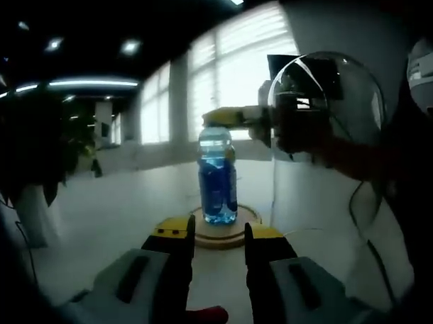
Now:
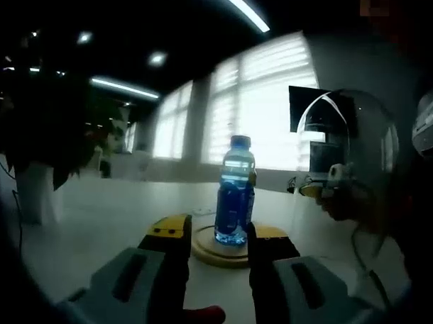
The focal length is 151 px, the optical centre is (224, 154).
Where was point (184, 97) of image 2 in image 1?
[163, 79]
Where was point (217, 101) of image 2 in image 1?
[197, 78]
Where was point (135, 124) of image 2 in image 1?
[120, 115]
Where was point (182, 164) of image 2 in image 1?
[171, 145]
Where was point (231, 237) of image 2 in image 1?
[220, 217]
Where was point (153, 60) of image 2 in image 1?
[126, 49]
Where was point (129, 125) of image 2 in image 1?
[114, 117]
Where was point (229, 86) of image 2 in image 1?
[207, 62]
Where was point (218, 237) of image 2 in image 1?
[207, 219]
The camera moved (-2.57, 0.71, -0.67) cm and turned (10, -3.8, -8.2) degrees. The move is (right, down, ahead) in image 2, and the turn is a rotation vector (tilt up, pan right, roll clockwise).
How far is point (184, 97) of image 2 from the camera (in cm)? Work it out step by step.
Match in image 1: (163, 79)
Lens distortion: too large to triangulate
Depth by eye ≈ 320.8 cm
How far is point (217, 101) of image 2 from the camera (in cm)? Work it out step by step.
Match in image 1: (197, 78)
Lens distortion: too large to triangulate
Depth by eye ≈ 239.2 cm
